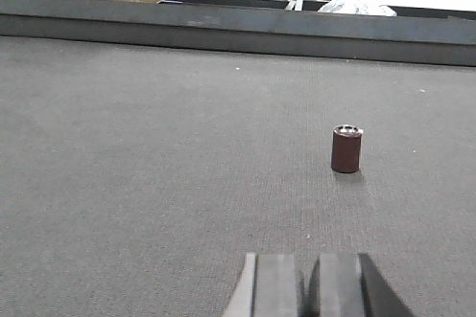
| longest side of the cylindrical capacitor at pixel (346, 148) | 5 centimeters. |
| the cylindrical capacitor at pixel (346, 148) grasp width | 3 centimeters. |
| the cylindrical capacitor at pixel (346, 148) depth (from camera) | 47 centimeters. |
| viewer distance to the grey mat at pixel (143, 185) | 43 centimeters. |
